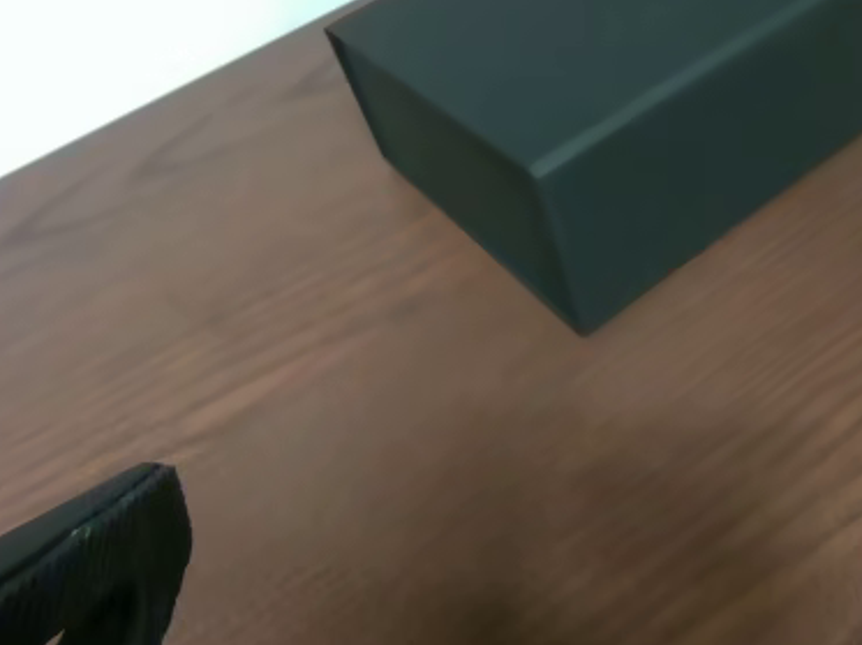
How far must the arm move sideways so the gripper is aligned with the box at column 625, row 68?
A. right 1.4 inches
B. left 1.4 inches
A
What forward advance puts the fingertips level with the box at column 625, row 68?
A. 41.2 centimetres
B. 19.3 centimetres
B
